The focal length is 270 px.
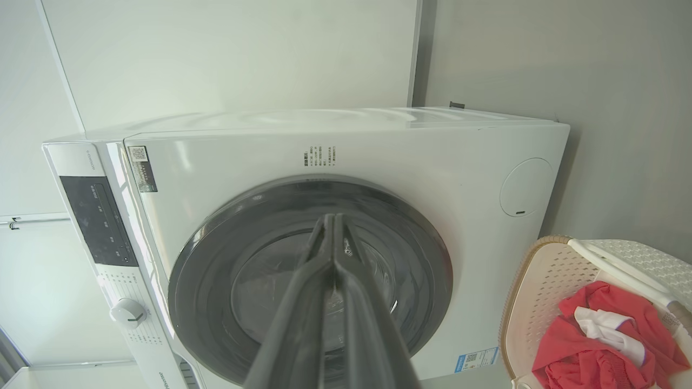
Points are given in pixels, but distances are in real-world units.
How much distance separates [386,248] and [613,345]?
0.337 meters

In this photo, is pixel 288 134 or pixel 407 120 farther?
pixel 407 120

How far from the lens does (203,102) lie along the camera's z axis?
868mm

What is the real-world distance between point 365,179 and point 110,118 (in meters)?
0.929

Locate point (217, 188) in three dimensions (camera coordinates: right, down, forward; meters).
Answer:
(-0.188, -0.039, 0.390)

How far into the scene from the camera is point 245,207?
39.2cm

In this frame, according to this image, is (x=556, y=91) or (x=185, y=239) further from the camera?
(x=556, y=91)

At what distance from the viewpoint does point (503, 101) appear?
637mm

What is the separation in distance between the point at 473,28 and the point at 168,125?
80.4 cm

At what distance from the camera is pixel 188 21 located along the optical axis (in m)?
0.770

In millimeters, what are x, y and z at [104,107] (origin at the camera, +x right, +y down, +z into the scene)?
(-766, -343, 819)

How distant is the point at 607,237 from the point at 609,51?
29.5 centimetres

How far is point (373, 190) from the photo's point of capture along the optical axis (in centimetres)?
40.6

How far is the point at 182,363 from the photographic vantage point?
55.7 cm

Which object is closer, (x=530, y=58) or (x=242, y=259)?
(x=242, y=259)

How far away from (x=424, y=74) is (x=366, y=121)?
673 mm

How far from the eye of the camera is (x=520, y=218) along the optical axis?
1.608 feet

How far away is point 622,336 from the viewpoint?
13.15 inches

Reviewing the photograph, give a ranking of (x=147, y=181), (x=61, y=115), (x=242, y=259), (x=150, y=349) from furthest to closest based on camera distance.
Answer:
(x=61, y=115) > (x=150, y=349) > (x=242, y=259) > (x=147, y=181)

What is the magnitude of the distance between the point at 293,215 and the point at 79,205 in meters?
0.339

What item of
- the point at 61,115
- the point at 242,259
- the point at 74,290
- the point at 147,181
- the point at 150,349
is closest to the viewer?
the point at 147,181

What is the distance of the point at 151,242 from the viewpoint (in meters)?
0.410

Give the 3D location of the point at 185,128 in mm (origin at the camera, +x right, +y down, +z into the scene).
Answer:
(-237, -127, 389)
